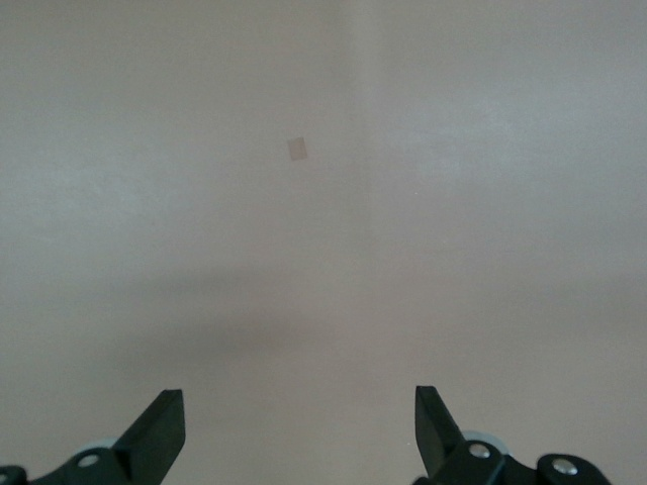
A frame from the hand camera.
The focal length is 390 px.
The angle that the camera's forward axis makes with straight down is 7°.
